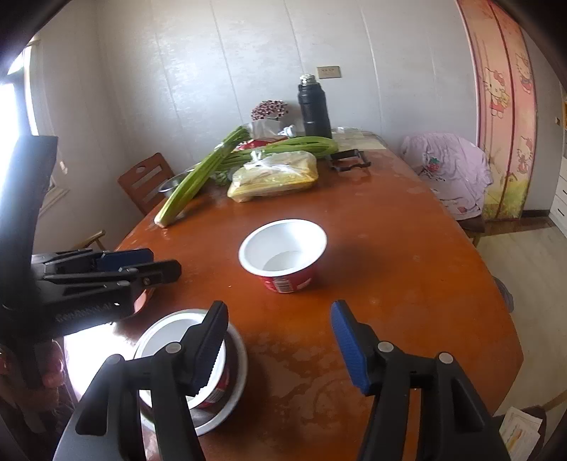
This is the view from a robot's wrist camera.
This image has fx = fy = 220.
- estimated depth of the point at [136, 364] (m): 0.064
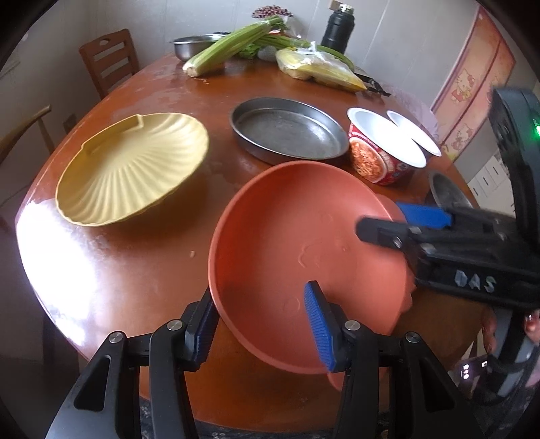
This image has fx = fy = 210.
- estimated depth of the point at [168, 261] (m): 0.133
